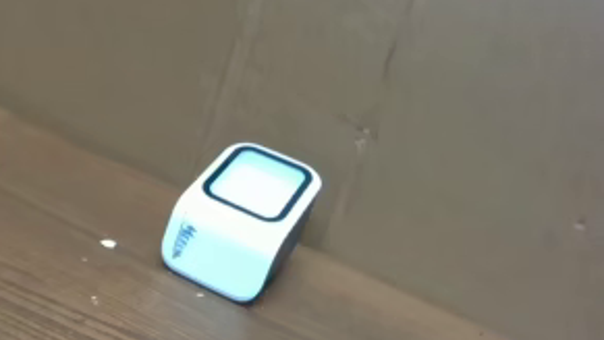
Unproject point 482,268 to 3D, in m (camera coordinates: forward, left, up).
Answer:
(0.624, -0.156, -0.089)

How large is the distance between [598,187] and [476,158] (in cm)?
9.5

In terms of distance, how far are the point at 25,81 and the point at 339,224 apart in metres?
0.398

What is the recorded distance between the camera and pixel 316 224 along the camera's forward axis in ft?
2.188

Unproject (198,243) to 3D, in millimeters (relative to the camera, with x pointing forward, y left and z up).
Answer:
(513, 81, -57)

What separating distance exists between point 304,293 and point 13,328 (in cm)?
25.3

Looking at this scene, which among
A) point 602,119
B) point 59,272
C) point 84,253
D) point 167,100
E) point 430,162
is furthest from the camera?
point 167,100

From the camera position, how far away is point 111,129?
0.725 metres

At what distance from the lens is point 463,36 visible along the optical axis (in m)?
0.599

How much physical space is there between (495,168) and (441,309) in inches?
5.32

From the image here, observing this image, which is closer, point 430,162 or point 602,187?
point 602,187

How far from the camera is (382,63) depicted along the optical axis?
62.3 cm

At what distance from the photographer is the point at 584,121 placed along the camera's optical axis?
22.86 inches

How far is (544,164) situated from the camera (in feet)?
1.953

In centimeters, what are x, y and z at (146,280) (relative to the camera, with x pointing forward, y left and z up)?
(50.2, 12.0, -8.5)

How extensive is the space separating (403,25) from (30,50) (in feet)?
1.364

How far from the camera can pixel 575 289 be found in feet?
1.980

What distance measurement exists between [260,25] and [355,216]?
202 mm

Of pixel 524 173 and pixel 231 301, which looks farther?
pixel 524 173

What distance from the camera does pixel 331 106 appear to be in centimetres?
64.3

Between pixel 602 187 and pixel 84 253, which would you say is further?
pixel 602 187

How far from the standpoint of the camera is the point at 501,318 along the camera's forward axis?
62.6 centimetres

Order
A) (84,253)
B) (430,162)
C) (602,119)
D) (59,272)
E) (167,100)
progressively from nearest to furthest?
(59,272) < (84,253) < (602,119) < (430,162) < (167,100)
